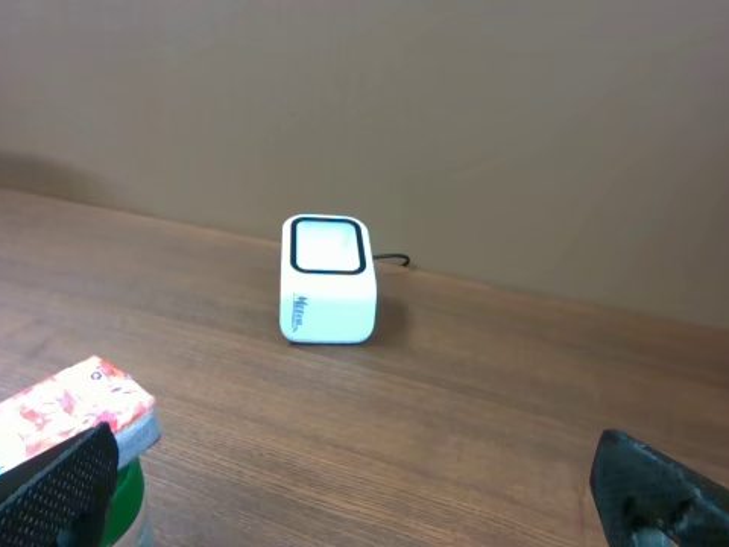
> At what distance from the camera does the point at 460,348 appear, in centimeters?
It's 48.7 centimeters away.
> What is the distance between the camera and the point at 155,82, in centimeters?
64.1 centimeters from the camera.
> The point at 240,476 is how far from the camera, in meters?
About 0.320 meters.
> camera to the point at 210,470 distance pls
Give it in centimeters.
The depth is 32.3 centimeters.
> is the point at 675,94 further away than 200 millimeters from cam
Yes
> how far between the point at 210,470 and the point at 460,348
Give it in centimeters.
I'd say 26.2 centimeters.
